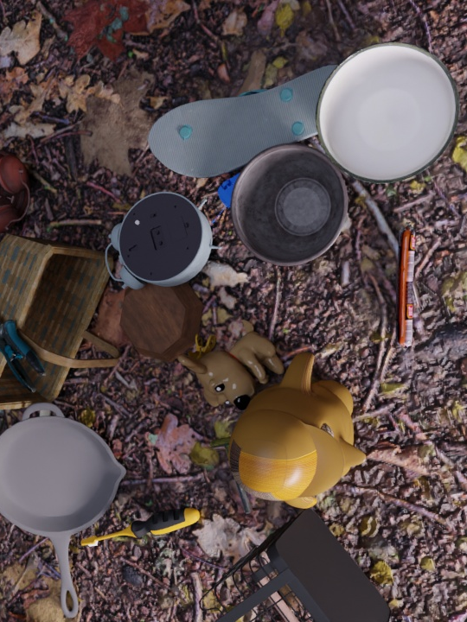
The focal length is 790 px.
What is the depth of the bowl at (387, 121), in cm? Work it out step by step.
Edge pixels: (316, 110), (458, 110)
Physical span ≈ 16.3 cm
Apparent span = 458 - 316 = 142 px
Distance = focal length * physical span / apparent span = 790 * 16.3 / 142 = 90.7 cm
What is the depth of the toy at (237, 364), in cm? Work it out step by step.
Edge pixels: (202, 395), (274, 345)
Physical span ≈ 11.3 cm
Apparent span = sqrt((274 - 202)^2 + (395 - 345)^2) = 88 px
Distance = focal length * physical span / apparent span = 790 * 11.3 / 88 = 101.4 cm
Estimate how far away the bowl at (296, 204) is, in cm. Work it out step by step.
Edge pixels: (289, 144), (289, 266)
Physical span ≈ 15.0 cm
Apparent span = 266 - 144 = 122 px
Distance = focal length * physical span / apparent span = 790 * 15.0 / 122 = 97.1 cm
